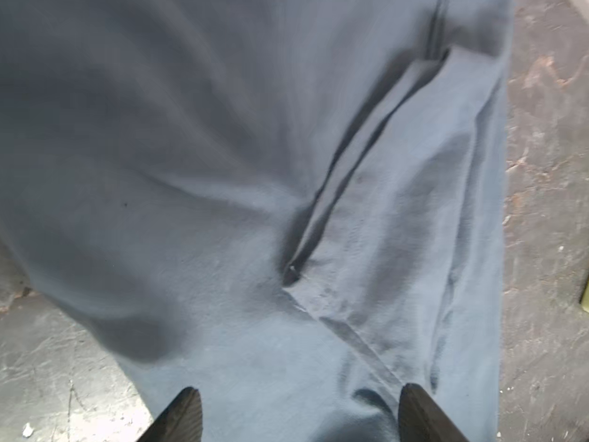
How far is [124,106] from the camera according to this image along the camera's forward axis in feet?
0.344

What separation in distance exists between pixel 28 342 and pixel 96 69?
8.4cm

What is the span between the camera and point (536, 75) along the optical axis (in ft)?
0.720

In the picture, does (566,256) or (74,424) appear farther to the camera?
(566,256)

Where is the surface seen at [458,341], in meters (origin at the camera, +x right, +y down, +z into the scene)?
(0.117, 0.080, 0.221)

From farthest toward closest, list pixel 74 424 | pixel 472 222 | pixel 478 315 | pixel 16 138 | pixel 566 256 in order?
pixel 566 256, pixel 478 315, pixel 472 222, pixel 74 424, pixel 16 138

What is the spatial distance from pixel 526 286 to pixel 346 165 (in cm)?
23.3

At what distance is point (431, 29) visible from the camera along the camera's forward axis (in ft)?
0.498

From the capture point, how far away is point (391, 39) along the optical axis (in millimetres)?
143

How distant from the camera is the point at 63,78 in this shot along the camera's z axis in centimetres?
9.6

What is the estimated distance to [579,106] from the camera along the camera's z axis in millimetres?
260

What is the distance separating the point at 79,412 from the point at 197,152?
97 millimetres

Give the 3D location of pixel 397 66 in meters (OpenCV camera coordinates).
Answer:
(0.047, -0.065, 0.145)

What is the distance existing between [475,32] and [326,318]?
0.515 feet

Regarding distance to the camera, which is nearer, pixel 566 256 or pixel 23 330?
pixel 23 330

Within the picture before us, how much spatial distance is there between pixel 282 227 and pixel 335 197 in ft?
0.088

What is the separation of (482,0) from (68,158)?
0.659 ft

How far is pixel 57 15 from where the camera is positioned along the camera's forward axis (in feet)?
0.306

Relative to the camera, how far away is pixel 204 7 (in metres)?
0.111

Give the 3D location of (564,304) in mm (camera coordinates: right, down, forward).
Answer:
(280, 81, 321)

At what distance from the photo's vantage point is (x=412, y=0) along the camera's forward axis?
0.145 m

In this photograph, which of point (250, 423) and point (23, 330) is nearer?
point (23, 330)

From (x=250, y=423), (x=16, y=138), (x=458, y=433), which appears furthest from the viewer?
(x=250, y=423)
